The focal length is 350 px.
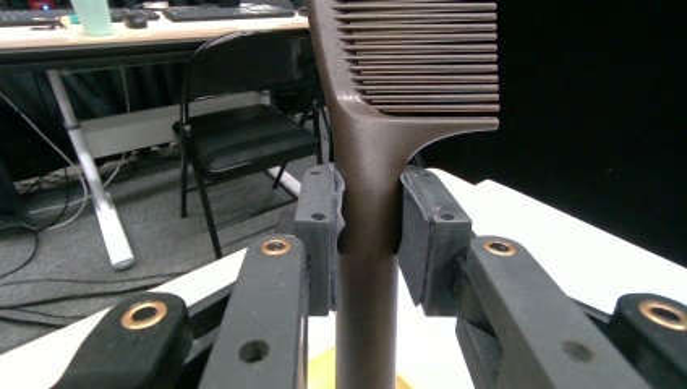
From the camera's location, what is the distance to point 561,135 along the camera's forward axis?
1.014 metres

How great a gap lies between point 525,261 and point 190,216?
1.570m

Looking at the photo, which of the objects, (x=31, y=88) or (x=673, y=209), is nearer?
(x=673, y=209)

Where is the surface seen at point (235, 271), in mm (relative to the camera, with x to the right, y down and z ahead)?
(-118, 84, 384)

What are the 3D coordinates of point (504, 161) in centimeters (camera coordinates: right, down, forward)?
(54.8, -11.4, 119.4)

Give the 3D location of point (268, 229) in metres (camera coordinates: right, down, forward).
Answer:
(-0.303, 0.138, 1.411)

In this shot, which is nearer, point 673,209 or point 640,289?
point 640,289

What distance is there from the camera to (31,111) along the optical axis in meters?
1.336

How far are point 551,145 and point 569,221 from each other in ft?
2.302

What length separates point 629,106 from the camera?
859 millimetres

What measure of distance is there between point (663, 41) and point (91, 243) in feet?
5.959

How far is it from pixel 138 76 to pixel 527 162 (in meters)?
1.588

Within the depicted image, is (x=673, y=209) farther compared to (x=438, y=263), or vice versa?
(x=673, y=209)

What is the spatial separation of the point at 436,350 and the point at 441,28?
0.263 meters

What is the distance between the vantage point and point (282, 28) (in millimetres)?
905

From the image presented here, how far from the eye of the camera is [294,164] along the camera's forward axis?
1.881 meters

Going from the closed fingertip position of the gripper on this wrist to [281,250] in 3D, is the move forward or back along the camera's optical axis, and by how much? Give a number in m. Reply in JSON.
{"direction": "back", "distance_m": 0.038}

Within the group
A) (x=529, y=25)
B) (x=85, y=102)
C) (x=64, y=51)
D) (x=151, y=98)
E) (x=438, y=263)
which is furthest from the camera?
(x=151, y=98)

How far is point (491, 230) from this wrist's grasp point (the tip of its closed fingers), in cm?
36.1

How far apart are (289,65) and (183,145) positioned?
38.7cm

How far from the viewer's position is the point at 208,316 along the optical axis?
70 mm

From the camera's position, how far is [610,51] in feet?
2.821

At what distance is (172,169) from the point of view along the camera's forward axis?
179.1 cm

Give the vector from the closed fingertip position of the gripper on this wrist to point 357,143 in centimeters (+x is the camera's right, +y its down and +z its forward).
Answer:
(-0.6, -1.7, -1.1)

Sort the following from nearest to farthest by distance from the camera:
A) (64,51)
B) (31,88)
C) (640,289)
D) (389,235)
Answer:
(389,235) → (640,289) → (64,51) → (31,88)

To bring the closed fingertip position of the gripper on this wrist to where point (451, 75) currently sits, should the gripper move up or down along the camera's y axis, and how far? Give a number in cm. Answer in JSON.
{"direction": "up", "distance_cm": 3.7}

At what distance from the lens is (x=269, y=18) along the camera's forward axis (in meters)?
1.182
